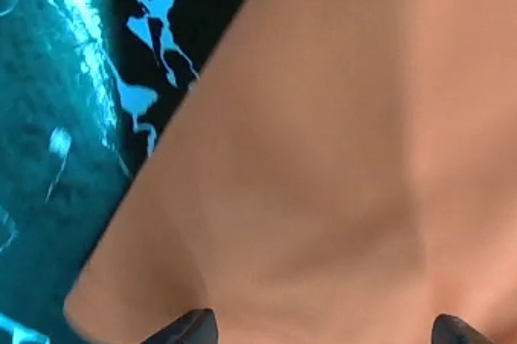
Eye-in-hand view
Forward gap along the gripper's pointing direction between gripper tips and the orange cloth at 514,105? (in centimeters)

3.9 centimeters or so.

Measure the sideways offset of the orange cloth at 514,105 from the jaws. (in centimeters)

4.6 centimeters to the right, approximately.

